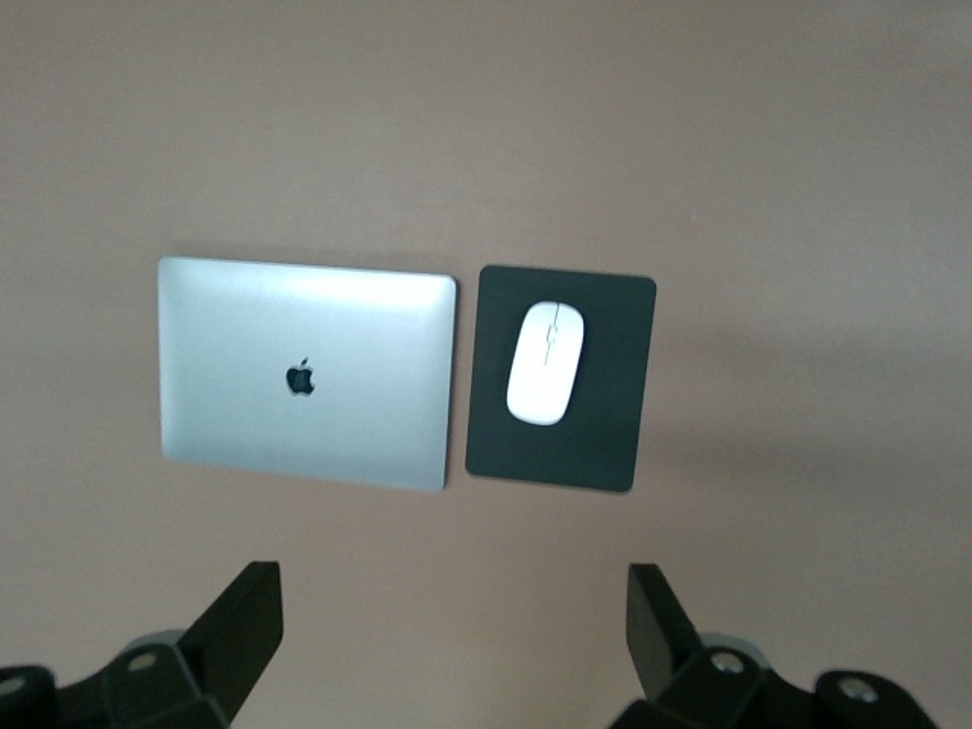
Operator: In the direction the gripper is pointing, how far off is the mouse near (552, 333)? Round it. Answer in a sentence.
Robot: The axial distance from the jaws to the mouse near (552, 333) is 38 centimeters.
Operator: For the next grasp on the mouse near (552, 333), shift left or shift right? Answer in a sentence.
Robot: To bring the tool in line with the mouse near (552, 333), nudge it right.
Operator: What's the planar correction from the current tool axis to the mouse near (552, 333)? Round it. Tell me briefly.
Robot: Move the gripper 7 centimeters right and 6 centimeters up.
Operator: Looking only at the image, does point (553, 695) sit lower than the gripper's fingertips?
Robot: Yes.
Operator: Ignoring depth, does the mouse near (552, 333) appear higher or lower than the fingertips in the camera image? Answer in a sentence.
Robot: In the camera image, the mouse near (552, 333) appears higher than the fingertips.
